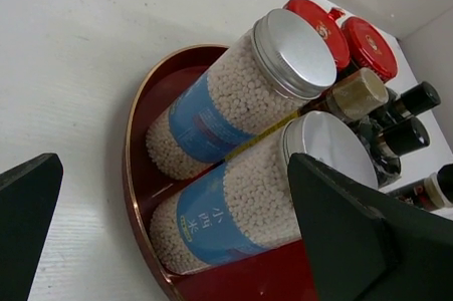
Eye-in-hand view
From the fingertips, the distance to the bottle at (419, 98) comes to 288 millimeters.
